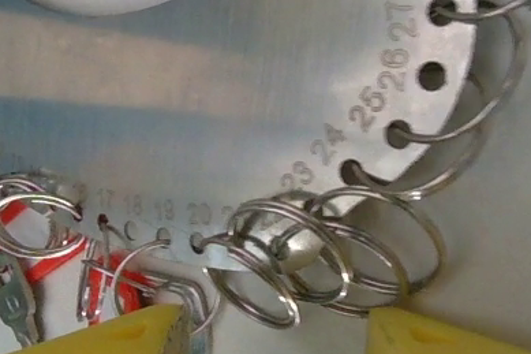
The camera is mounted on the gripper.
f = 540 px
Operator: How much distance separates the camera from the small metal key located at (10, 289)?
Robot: 5.9 inches.
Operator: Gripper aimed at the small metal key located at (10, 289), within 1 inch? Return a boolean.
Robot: False
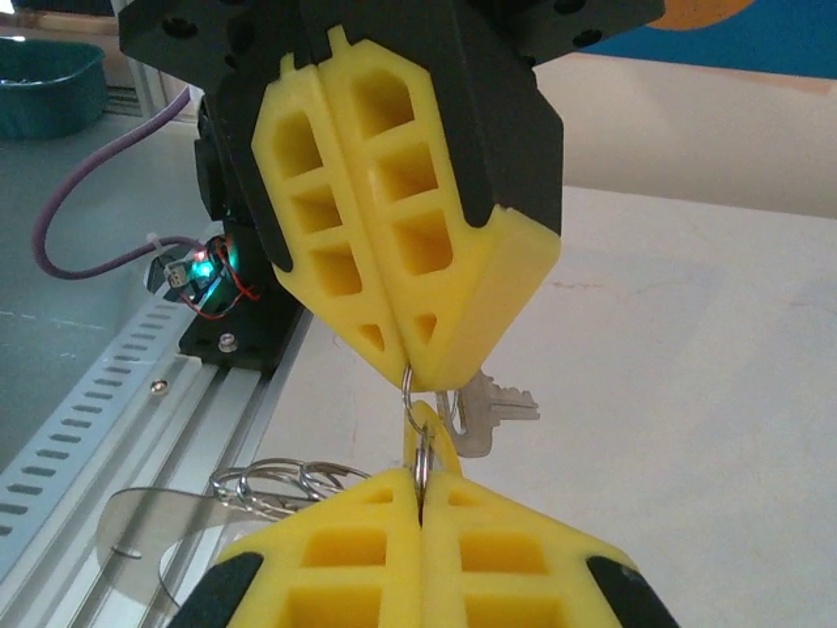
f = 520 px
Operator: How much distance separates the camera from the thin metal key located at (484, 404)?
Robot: 4.7 inches.
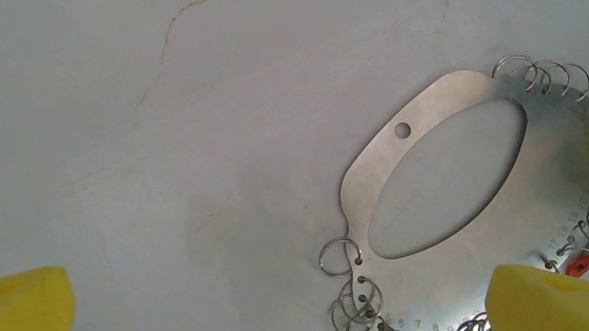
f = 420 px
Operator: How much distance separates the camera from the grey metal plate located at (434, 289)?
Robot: 8.8 inches.
